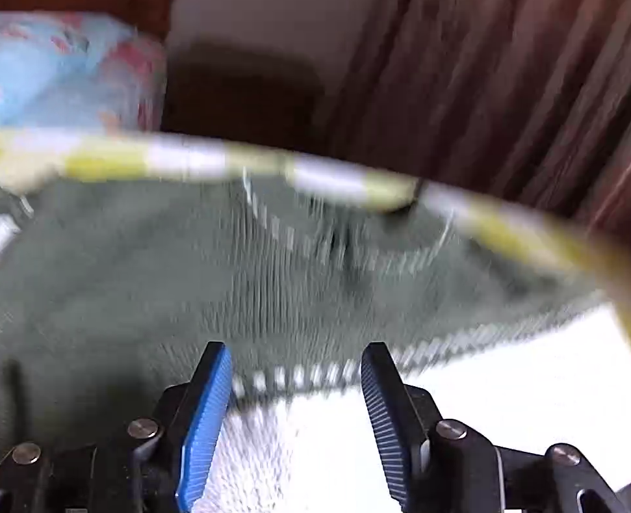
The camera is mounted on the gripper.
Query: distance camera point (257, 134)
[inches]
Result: 52.8 inches
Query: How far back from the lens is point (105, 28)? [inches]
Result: 36.0 inches
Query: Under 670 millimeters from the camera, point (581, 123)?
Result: Yes
